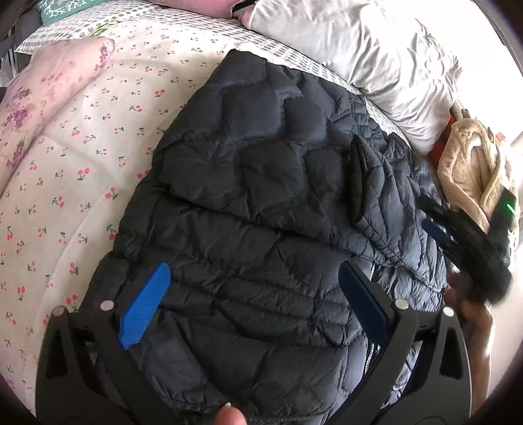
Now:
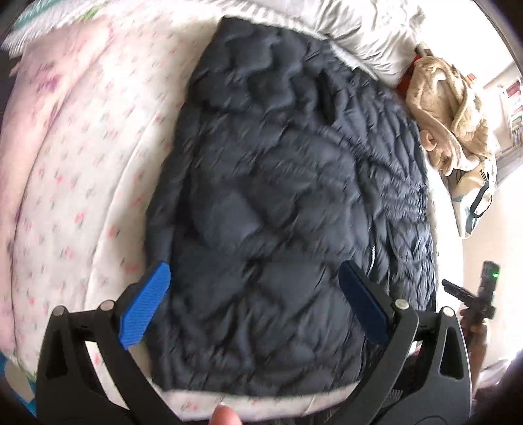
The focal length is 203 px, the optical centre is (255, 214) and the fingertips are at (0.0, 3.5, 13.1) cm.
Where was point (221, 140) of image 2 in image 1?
[177, 248]
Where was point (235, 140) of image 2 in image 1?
[195, 254]
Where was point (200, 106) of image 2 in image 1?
[162, 188]
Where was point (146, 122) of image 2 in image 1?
[98, 193]
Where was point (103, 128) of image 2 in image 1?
[56, 188]
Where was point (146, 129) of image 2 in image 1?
[95, 205]
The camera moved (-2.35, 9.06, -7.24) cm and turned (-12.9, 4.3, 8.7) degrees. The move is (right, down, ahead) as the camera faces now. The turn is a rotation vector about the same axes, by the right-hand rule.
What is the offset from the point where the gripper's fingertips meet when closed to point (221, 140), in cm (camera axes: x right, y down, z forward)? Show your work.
Match in image 1: (177, 248)
Lens distortion: too large to triangulate
Depth by eye: about 21.3 cm
Right of the camera: about -3.8 cm
Down from the camera: about -8.3 cm
From the fingertips = (right, down, depth) - fingertips = (-3.8, -8.3, 21.3) - (0.0, 3.5, 13.1) = (-3.8, -11.8, 8.2) cm
Between the fingers? no
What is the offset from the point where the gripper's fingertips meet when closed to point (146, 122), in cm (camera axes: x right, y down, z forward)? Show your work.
Match in image 1: (98, 193)
Lens distortion: too large to triangulate
Depth by eye: about 20.3 cm
Right of the camera: about -13.3 cm
Down from the camera: about -11.3 cm
From the fingertips = (right, down, depth) - fingertips = (-13.3, -11.3, 20.3) - (0.0, 3.5, 13.1) = (-13.3, -14.8, 7.2) cm
Between the fingers? no
